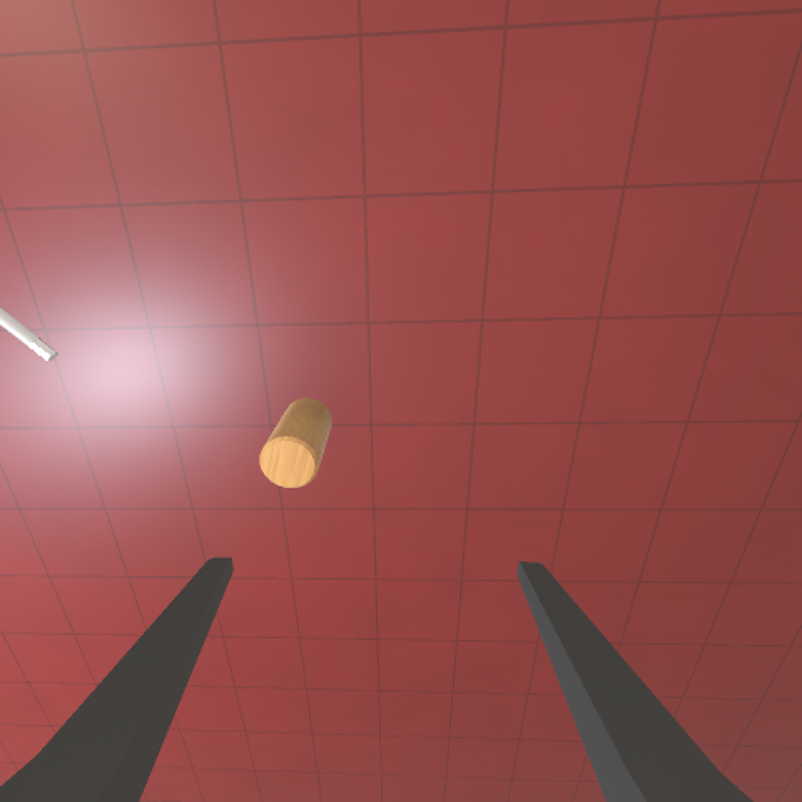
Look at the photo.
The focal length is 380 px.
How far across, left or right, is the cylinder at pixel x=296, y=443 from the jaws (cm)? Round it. That's 3 cm to the left.
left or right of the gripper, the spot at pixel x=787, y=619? Should be right.
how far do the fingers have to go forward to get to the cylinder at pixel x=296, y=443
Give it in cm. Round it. 7 cm ahead.
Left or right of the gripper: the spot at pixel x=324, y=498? Left, as far as I can tell.
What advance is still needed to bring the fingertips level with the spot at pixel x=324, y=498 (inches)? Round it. 5 in from the fingertips.
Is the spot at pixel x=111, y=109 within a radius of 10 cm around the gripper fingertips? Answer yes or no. no
